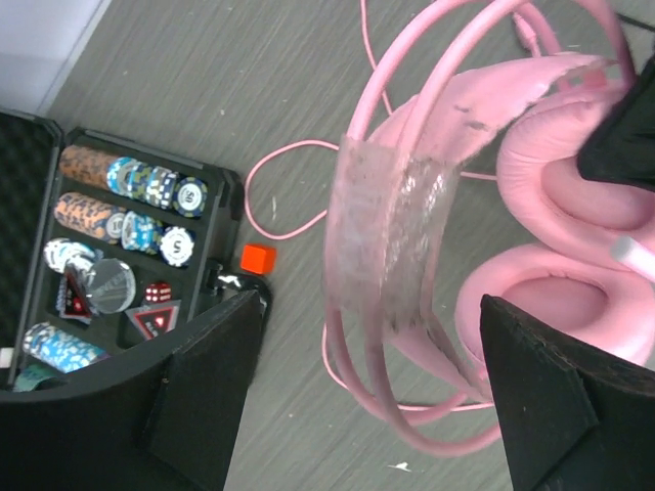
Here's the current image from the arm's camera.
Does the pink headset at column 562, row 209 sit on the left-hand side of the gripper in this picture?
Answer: Nope.
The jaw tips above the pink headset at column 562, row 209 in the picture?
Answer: Nope.
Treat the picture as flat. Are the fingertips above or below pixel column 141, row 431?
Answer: The fingertips appear above pixel column 141, row 431 in the picture.
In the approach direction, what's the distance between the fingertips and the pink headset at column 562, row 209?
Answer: 8.9cm ahead.
